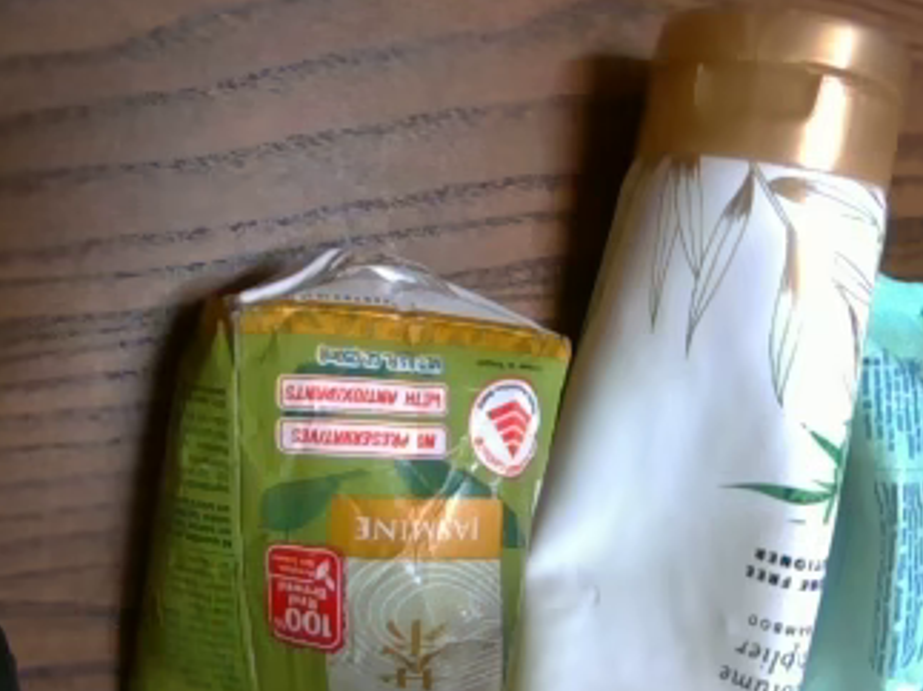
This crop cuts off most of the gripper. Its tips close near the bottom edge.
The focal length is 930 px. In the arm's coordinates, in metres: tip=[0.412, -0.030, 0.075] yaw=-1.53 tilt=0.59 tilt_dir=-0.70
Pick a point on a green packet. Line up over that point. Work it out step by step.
Green packet: at (367, 384)
Going straight down, the gripper lands at: (370, 580)
Offset right in the picture ≈ -0.001 m
Offset up in the picture ≈ 0.027 m
Picture right, in the arm's axes = (cos(yaw), sin(yaw)) = (cos(-1.53), sin(-1.53)) = (0.041, -0.999)
Picture up, in the arm's axes = (-sin(yaw), cos(yaw)) = (0.999, 0.041)
Move = offset right × picture right + offset up × picture up = -0.001 × (0.041, -0.999) + 0.027 × (0.999, 0.041) = (0.027, 0.002) m
New position = tip + move = (0.412, -0.030) + (0.027, 0.002) = (0.439, -0.028) m
Length of the move = √(0.027² + 0.002²) = 0.027 m
Lined up already (within 0.02 m)? 0.027 ≥ 0.02, so no
